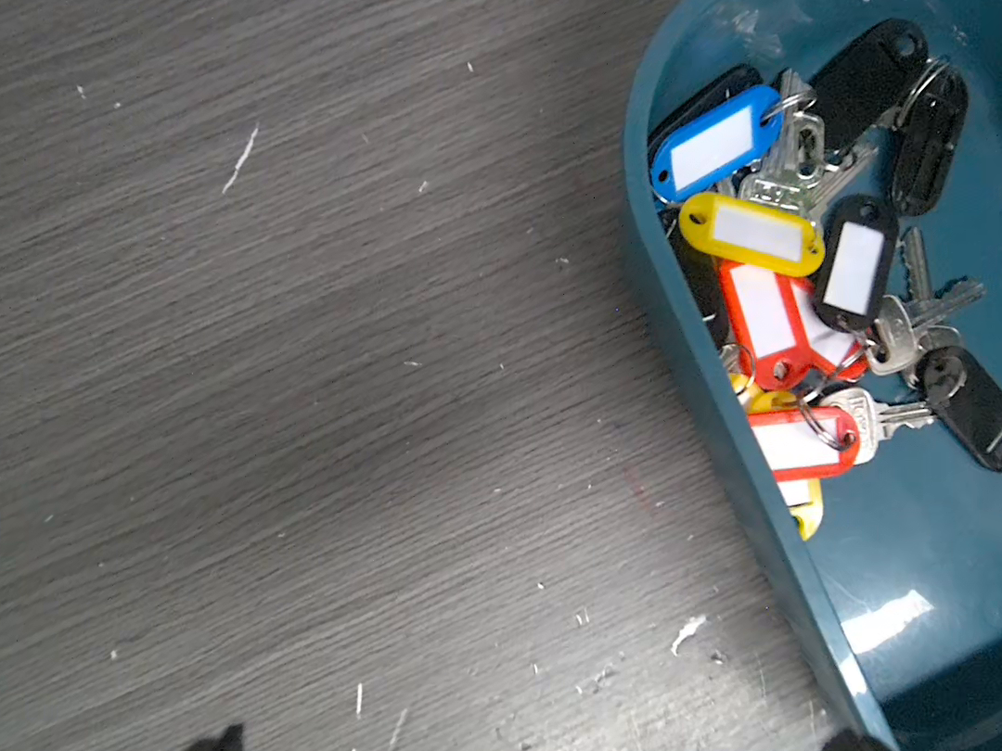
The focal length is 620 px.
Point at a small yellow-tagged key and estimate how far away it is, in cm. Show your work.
Location: (738, 230)
Edge pixels: (680, 215), (824, 253)
Size in pixels = √((824 - 680)² + (253 - 215)²) = 149 px
Physical size ≈ 4.9 cm
Distance = focal length × physical size / size in pixels = 620 × 4.9 / 149 = 20.4 cm
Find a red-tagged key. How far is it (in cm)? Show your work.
Location: (812, 451)
Edge pixels: (801, 409), (809, 478)
Size in pixels = √((809 - 801)² + (478 - 409)²) = 69 px
Physical size ≈ 2.2 cm
Distance = focal length × physical size / size in pixels = 620 × 2.2 / 69 = 19.8 cm
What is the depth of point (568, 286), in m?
0.215
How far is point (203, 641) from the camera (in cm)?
20.4
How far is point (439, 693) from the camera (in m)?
0.208
